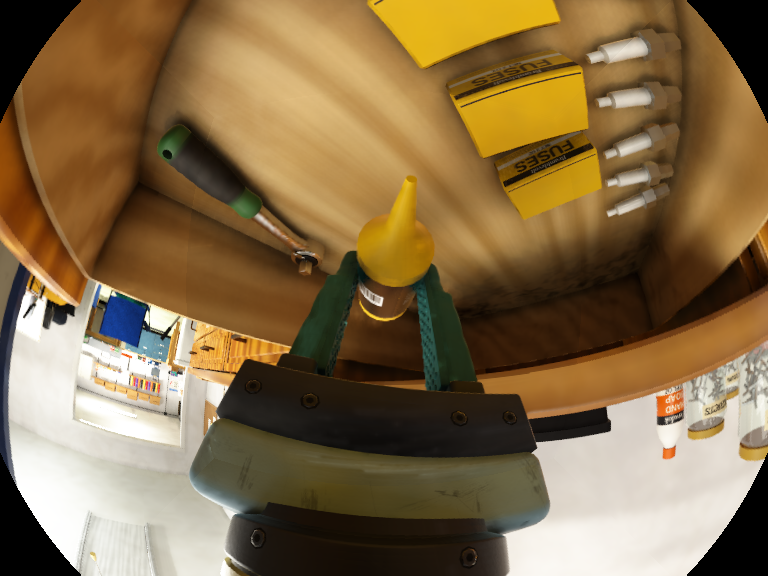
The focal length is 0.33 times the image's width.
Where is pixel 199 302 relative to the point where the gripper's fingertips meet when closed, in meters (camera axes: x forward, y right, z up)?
(0.015, -0.169, -0.026)

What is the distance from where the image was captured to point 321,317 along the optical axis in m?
0.098

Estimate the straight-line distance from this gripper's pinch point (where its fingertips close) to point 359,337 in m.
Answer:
0.184

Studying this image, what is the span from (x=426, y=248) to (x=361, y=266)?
34mm

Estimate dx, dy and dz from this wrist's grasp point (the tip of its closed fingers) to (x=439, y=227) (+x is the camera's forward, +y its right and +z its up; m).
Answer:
(0.059, 0.048, 0.043)

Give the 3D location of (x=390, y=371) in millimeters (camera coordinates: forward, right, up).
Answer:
(395, 11, -136)

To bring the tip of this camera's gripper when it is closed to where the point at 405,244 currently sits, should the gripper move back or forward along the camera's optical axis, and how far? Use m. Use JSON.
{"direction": "back", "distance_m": 0.057}

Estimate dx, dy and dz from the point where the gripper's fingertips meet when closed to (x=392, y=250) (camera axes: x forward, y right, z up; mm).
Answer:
(-55, 0, 3)

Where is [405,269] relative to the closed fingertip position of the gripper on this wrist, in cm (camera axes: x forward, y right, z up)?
(-5.1, 0.6, -0.5)

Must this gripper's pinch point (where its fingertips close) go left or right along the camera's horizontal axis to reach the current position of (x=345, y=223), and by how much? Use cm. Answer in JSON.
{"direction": "left", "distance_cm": 3.9}

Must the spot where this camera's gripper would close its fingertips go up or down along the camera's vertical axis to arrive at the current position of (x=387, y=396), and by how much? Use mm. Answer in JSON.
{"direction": "down", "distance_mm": 41}

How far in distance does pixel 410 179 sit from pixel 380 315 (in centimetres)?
10.9

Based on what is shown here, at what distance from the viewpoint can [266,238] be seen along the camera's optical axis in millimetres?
244

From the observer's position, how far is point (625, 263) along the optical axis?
0.829ft

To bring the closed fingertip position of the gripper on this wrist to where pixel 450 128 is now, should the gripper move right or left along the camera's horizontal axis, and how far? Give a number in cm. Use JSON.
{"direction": "right", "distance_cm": 3.7}

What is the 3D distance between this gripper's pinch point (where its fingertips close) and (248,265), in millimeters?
157

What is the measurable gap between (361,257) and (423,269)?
0.100 ft

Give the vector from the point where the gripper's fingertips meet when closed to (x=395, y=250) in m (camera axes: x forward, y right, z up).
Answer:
(-0.056, 0.001, 0.003)

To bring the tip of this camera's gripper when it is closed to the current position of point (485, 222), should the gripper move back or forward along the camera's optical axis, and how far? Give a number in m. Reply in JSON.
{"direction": "forward", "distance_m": 0.047}

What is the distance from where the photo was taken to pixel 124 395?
169.30 inches
